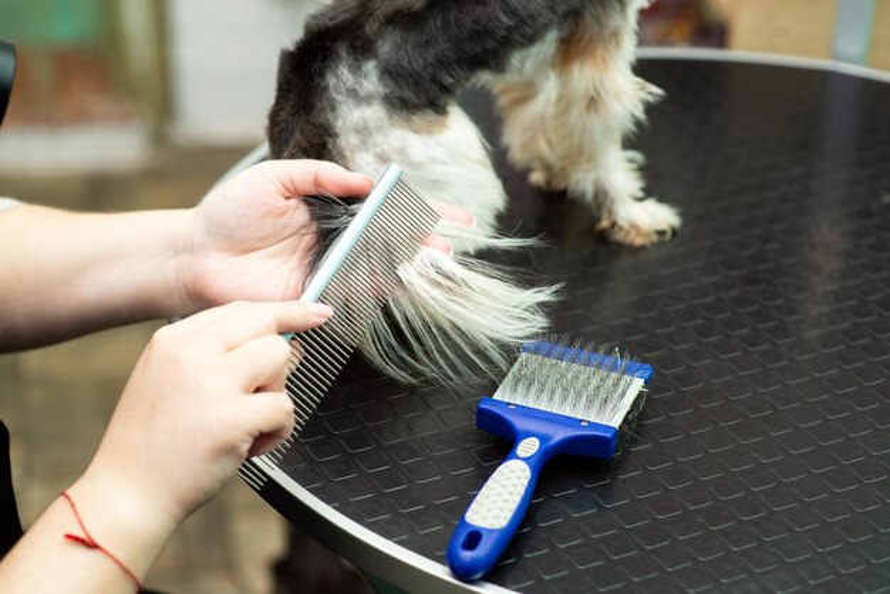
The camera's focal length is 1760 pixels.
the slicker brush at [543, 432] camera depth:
986 mm.
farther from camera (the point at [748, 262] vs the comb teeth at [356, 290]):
The point at [748, 262].
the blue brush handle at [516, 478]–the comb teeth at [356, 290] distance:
160 mm.
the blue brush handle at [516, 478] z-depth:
956 mm.
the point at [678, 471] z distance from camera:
1008 mm.
